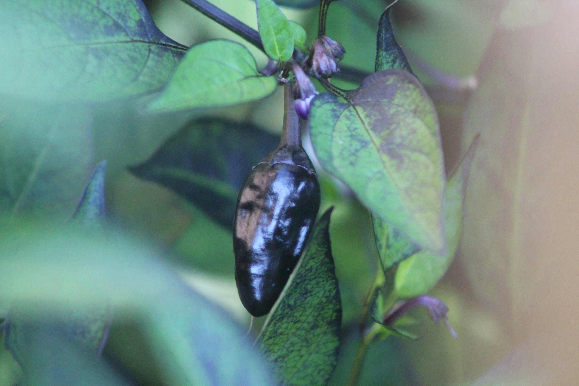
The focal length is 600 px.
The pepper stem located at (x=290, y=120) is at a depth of 4.7 inches.
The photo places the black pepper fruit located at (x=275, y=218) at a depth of 4.4 inches.
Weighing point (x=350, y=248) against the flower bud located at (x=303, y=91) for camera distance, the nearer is the flower bud located at (x=303, y=91).
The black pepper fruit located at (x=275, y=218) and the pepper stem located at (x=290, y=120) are 0.8 inches apart.
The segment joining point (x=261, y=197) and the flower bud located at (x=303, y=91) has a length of 0.9 inches.
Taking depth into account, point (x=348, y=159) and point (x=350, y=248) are 3.0 inches apart.
